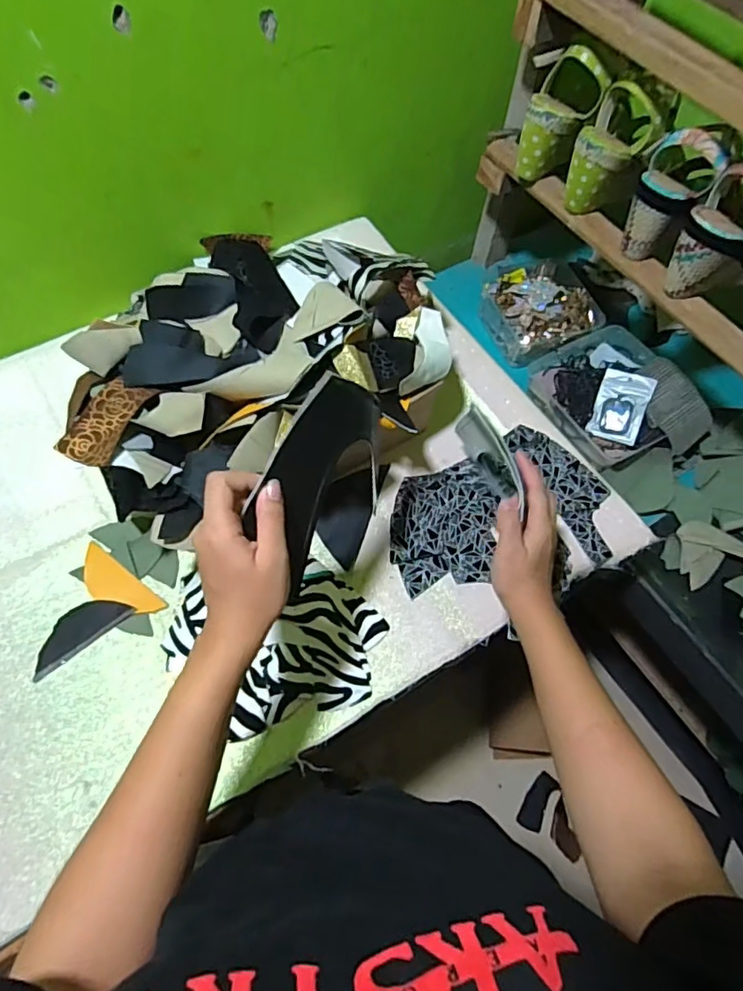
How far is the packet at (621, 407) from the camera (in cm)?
81.0
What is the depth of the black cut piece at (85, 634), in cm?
57.7
